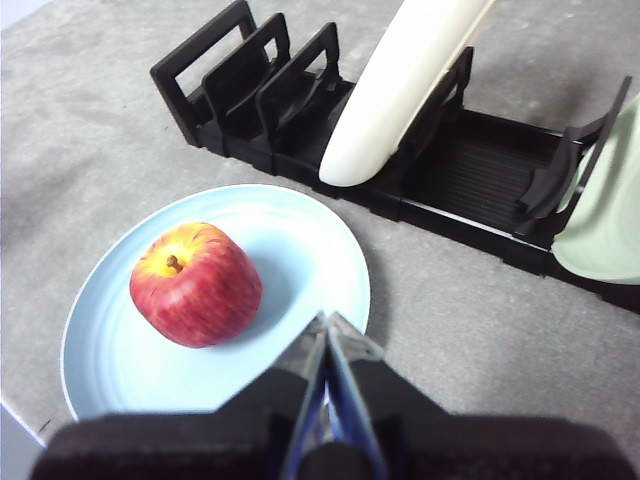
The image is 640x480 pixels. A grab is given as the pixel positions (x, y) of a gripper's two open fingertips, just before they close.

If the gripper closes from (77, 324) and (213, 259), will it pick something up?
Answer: No

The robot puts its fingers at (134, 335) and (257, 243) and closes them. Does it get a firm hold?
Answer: Yes

